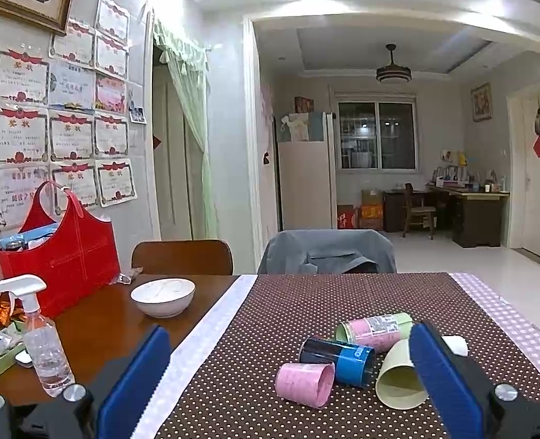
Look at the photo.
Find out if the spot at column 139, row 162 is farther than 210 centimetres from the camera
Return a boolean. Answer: False
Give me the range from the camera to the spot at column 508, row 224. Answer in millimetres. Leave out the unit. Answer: 3341
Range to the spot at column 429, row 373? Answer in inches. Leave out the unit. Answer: 3.4
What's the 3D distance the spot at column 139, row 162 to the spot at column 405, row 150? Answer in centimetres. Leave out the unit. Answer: 461.0
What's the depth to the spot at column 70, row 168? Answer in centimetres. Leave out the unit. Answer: 108.3
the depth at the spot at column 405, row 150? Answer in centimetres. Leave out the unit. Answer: 499.2
